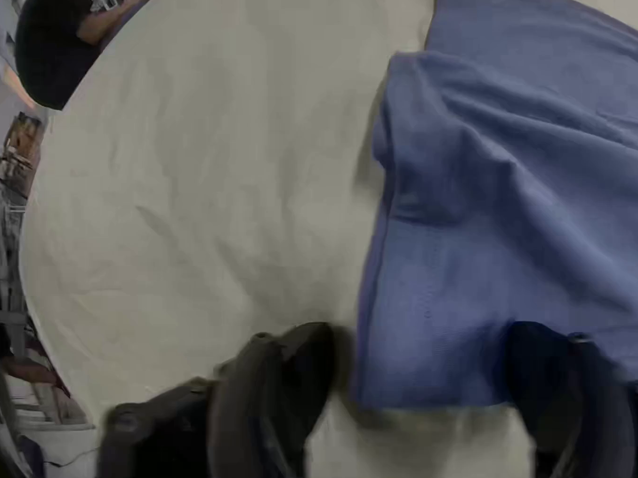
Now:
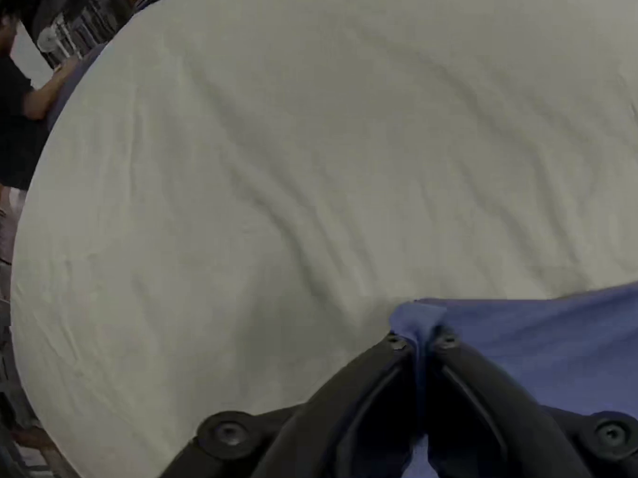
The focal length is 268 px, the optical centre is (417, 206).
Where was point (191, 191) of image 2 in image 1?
[322, 5]
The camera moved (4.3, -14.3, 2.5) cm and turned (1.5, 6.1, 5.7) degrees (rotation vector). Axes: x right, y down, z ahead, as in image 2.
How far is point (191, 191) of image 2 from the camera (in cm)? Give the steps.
Match in image 1: (322, 5)
Lens distortion: too large to triangulate
Estimated depth ~ 14.2 cm
